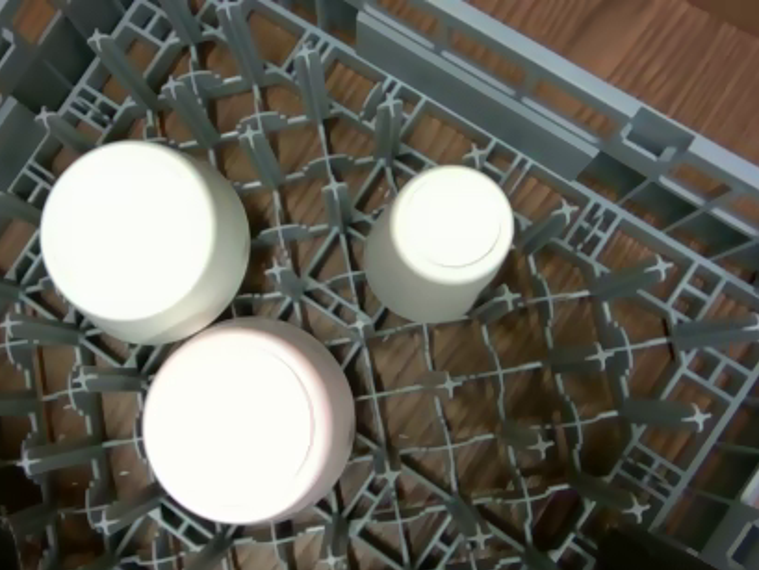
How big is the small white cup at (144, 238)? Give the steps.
Physical size ≈ 11.4 cm
Opposite edges: (60, 176), (230, 303)
Apparent size = √((230 - 60)² + (303 - 176)²) = 212 px
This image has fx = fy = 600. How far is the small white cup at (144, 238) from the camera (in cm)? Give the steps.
Distance = focal length × physical size / apparent size = 600 × 11.4 / 212 = 32.3 cm
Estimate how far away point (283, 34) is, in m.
0.411
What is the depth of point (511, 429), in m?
0.354
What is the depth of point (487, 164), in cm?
38.6
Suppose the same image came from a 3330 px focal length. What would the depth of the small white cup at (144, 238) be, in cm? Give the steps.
Distance = focal length × physical size / apparent size = 3330 × 11.4 / 212 = 179.1 cm
